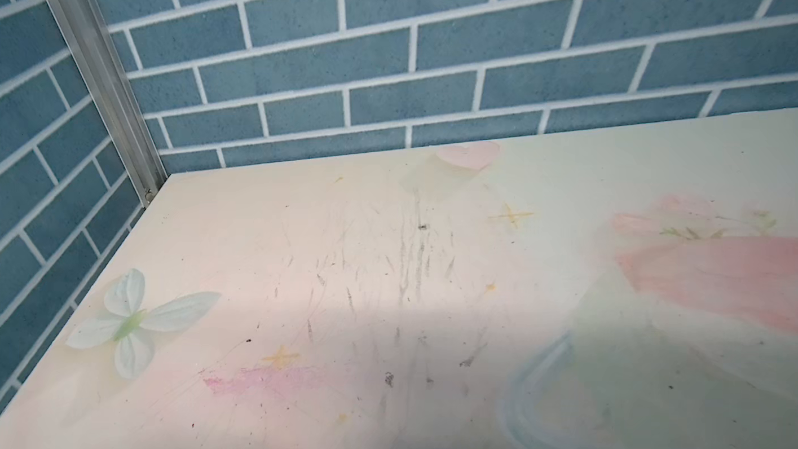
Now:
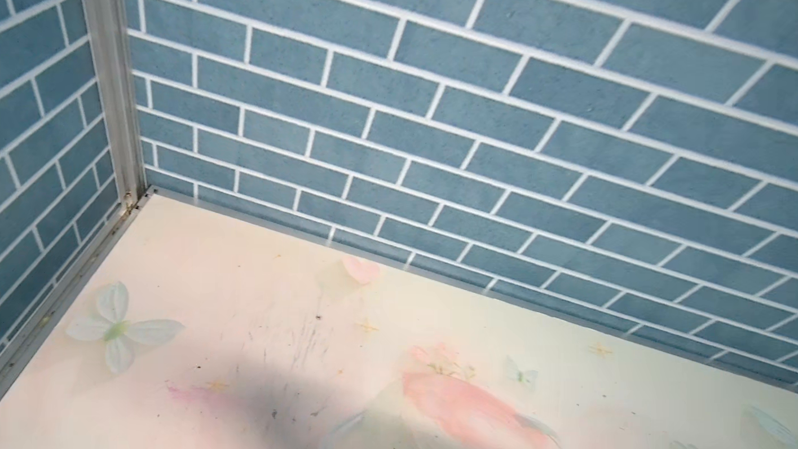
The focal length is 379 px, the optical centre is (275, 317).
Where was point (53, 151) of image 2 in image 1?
[26, 134]
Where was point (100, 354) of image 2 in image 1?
[109, 360]
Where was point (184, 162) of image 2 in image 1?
[198, 125]
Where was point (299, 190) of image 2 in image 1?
[346, 91]
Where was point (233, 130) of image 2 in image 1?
[238, 44]
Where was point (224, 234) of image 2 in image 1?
[261, 182]
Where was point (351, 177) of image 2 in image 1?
[415, 28]
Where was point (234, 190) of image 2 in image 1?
[265, 135]
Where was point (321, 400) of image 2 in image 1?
[470, 338]
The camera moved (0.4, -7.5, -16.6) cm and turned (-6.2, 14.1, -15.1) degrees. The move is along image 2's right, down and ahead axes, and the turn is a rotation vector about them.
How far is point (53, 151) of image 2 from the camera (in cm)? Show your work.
Match in image 1: (26, 134)
Lens distortion: small, but non-square pixels can throw off triangulation
Depth by eye ≈ 42.4 cm
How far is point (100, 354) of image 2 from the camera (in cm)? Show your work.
Match in image 1: (109, 360)
Lens distortion: small
With the camera's turn undone = (109, 360) rotated by (6.2, -14.1, 15.1) degrees = (-18, 257)
Parallax in x = -18 - 100 = -118 px
Pixels from centre = -18 - 275 = -293 px
Depth = (focal length × move right - pixels from centre × move ahead) / parallax = (379 × 0.4 - (-293) × (-16.6)) / (-118) = (151.6 - 4863.8) / (-118) = -4712.2 / (-118) = 39.9 cm
